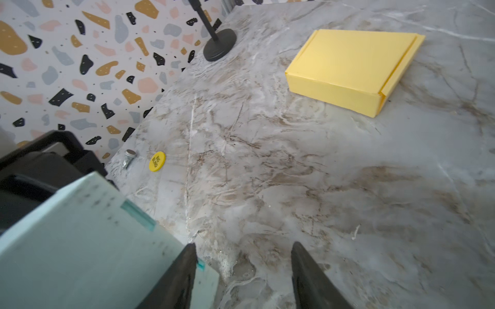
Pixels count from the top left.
Prompt: The yellow chip at <157, 161> stays put while the yellow box at <348, 68> is moved to it. Is that move closer to the camera or farther from the camera?
Response: farther

Prompt: Moving the yellow box at <348, 68> horizontally to reach the yellow chip at <157, 161>: right or left?
Response: left

Prompt: Measured from the yellow chip at <157, 161>, is the yellow box at <348, 68> up or down in the camera frame?
Response: up

